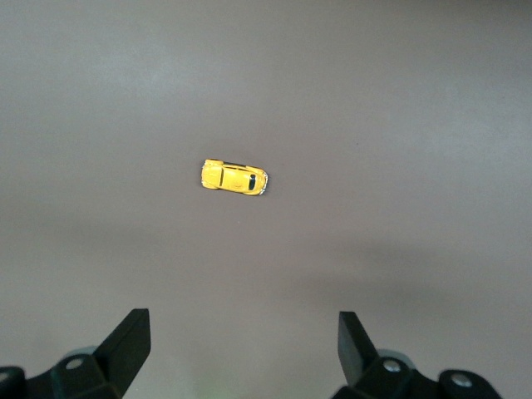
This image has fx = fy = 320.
How far are the tips of the gripper jaws from the yellow beetle car?
A: 3.391 m B: 0.764 m C: 0.363 m D: 1.610 m
C
